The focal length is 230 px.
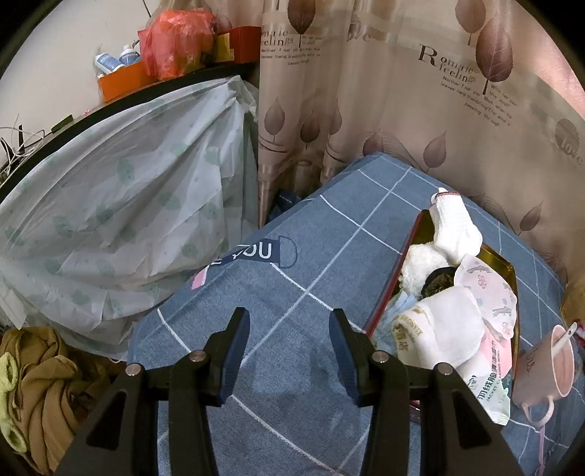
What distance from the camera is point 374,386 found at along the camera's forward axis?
6.4 cm

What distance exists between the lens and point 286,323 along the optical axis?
206 mm

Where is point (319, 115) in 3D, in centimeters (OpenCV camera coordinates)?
(8.5, -37.7, 53.0)

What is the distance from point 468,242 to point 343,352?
23.3 cm

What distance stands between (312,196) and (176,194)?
0.41 metres

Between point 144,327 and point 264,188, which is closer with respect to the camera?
point 144,327

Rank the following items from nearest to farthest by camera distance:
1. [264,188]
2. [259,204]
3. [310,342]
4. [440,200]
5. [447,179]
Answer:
[310,342] < [440,200] < [447,179] < [264,188] < [259,204]

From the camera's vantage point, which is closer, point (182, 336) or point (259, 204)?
point (182, 336)

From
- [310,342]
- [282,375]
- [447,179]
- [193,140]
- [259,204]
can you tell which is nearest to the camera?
[282,375]

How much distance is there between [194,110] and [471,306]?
2.138ft

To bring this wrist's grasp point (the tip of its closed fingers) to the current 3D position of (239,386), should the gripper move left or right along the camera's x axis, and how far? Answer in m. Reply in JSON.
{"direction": "left", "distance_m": 0.042}

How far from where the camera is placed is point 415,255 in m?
0.20

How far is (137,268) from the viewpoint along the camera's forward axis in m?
0.54

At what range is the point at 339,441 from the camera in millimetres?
133

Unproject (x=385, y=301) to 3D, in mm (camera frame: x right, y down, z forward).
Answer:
(81, 41, 173)

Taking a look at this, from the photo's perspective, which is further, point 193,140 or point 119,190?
point 193,140

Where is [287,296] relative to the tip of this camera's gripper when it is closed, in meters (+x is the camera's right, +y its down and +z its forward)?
(0.000, 0.010, 0.094)

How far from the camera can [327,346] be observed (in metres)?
0.19

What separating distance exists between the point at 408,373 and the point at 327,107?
0.61 meters

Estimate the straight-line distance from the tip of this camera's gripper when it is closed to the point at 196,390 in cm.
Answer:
7.9

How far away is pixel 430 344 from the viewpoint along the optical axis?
0.13 meters

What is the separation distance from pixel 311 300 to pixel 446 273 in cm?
14.5

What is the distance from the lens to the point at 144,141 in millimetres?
403

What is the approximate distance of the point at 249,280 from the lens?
0.23m

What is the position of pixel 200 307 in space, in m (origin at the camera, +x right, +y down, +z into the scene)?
(-0.086, 0.054, 0.204)

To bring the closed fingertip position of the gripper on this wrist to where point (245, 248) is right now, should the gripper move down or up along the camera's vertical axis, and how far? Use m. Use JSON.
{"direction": "up", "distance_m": 0.040}

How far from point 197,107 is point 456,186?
0.66 metres
